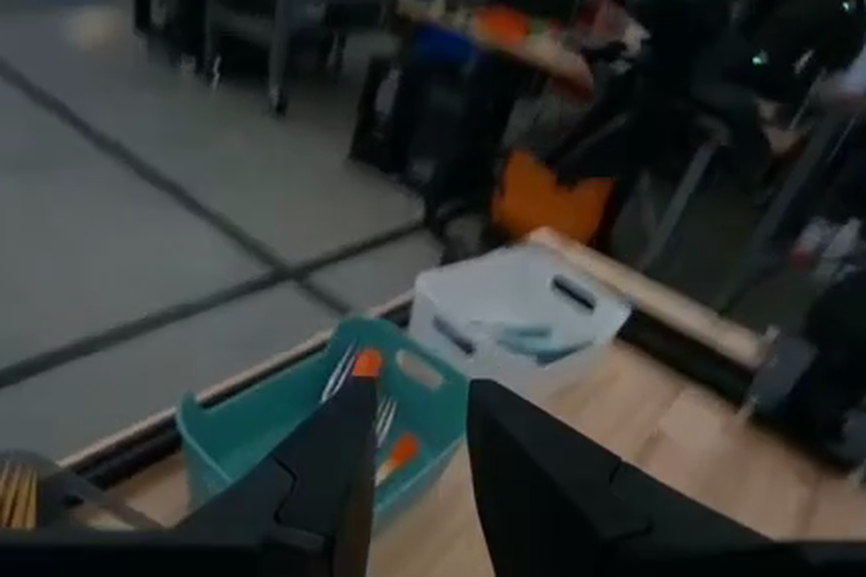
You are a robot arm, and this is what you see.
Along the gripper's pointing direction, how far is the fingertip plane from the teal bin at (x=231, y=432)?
31.5 centimeters

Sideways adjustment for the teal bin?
11.6 centimeters left

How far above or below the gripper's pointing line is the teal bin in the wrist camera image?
19.5 centimeters down

